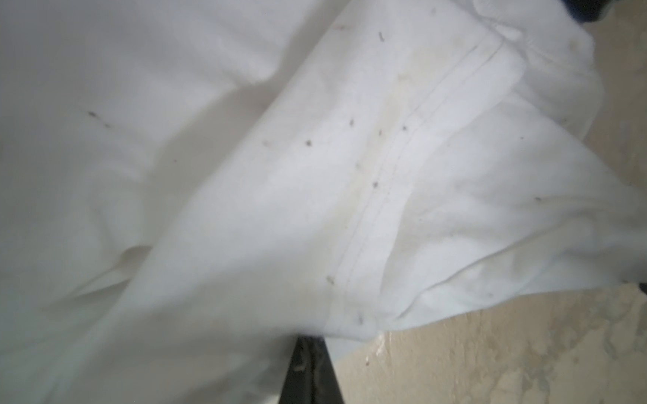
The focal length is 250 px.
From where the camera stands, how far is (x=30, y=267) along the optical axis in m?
0.075

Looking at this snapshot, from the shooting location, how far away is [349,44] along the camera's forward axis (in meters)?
0.077

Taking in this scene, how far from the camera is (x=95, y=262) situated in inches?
3.14

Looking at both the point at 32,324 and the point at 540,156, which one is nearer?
the point at 32,324

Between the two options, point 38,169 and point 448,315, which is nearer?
point 38,169

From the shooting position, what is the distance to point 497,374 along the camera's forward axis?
0.141 metres

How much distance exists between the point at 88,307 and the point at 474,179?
15.4 centimetres

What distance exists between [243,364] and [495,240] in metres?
0.108

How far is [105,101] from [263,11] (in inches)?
2.44

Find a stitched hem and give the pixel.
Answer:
[372, 202]

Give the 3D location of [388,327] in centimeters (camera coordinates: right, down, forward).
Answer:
(2.5, 4.6, 9.9)

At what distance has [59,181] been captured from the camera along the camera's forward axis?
76 millimetres

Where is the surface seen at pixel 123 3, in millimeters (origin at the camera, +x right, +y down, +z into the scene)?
(-65, -60, 77)

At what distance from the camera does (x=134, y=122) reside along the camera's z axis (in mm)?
82

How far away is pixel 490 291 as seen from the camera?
0.109 metres

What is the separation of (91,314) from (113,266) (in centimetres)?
1.9

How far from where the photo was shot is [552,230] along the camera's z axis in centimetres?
10.6
